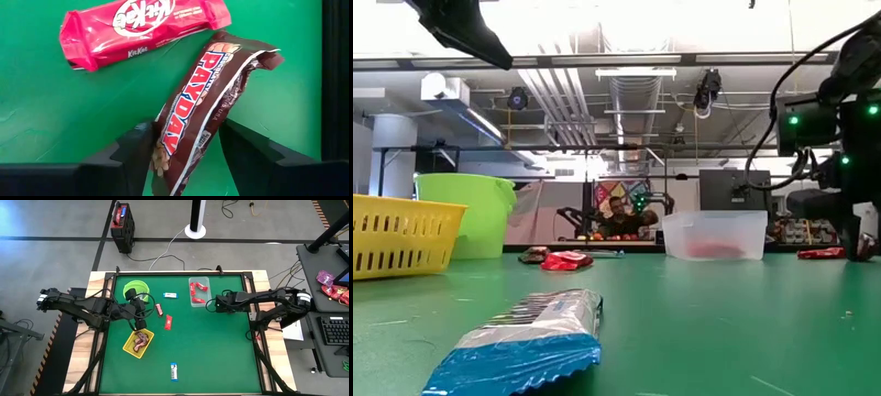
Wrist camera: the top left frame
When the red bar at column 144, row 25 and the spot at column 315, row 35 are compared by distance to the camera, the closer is the red bar at column 144, row 25.
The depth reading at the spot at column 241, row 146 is 3.1 inches.
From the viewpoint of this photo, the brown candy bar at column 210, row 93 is 3.2 inches away.
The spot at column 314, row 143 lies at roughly 5.0 inches from the camera.
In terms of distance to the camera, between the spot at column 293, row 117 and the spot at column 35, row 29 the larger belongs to the spot at column 293, row 117.
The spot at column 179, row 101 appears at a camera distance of 3.6 inches.
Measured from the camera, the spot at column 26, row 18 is 3.8 inches away.
